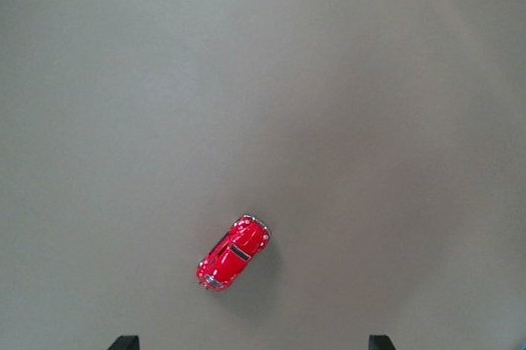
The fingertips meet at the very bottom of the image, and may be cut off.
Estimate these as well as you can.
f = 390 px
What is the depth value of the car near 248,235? 47.2 cm
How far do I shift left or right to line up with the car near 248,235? 2.7 cm to the left
